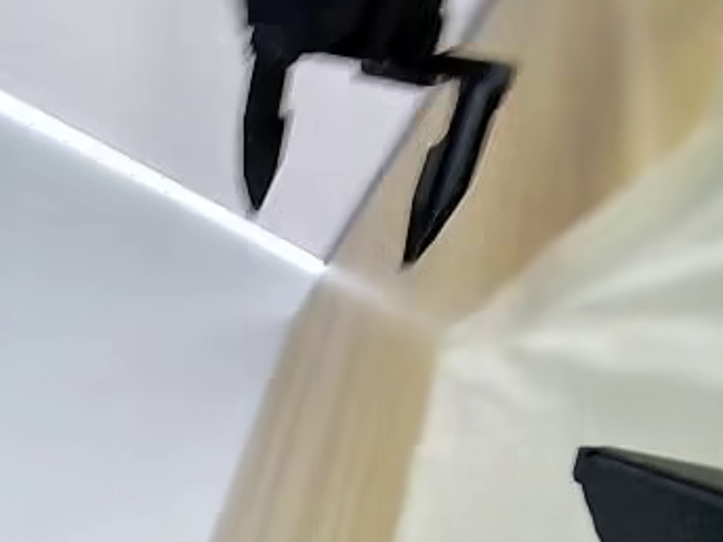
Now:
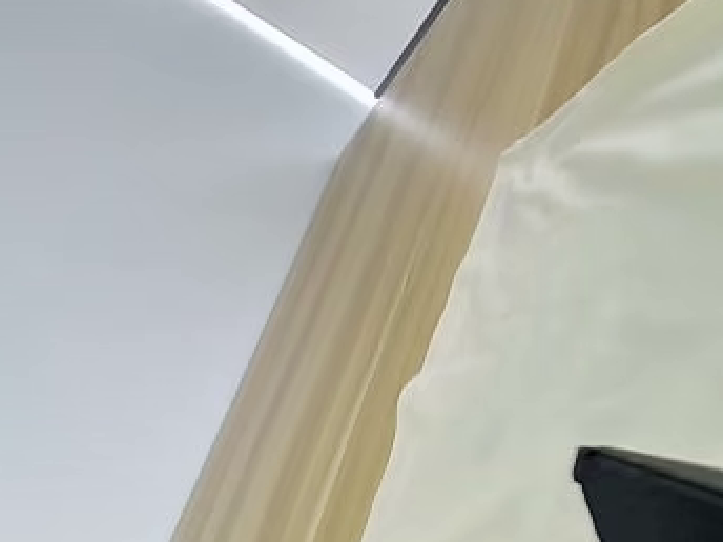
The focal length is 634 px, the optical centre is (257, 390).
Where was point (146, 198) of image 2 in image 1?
[107, 374]
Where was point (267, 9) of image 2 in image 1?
[217, 196]
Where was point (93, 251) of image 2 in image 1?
[54, 431]
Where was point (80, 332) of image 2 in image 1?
[40, 518]
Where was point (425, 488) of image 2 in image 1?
out of view
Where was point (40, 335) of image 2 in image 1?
out of view
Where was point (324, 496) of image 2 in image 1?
out of view
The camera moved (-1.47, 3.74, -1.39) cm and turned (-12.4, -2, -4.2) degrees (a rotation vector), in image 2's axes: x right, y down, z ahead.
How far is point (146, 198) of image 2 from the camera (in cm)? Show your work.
In image 1: (107, 374)
Lens distortion: small
Without the rotation = (107, 374) rotated by (12.4, 2, 4.2) degrees = (133, 224)
Shift in y = 224 − 198 = 26 px
Pixels from centre = 224 − 390 = -166 px
Depth = (focal length × move down − pixels from centre × move ahead) ÷ shift = (634 × 3.74 − (-166) × (-1.39)) ÷ 26 = (2371.16 − 230.74) ÷ 26 = 2140.42 ÷ 26 = 82.3 cm
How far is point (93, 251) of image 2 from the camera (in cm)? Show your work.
In image 1: (54, 431)
Lens distortion: small
Without the rotation = (54, 431) rotated by (12.4, 2, 4.2) degrees = (79, 279)
Shift in y = 279 − 251 = 28 px
Pixels from centre = 279 − 390 = -111 px
Depth = (focal length × move down − pixels from centre × move ahead) ÷ shift = (634 × 3.74 − (-111) × (-1.39)) ÷ 28 = (2371.16 − 154.29) ÷ 28 = 2216.87 ÷ 28 = 79.2 cm
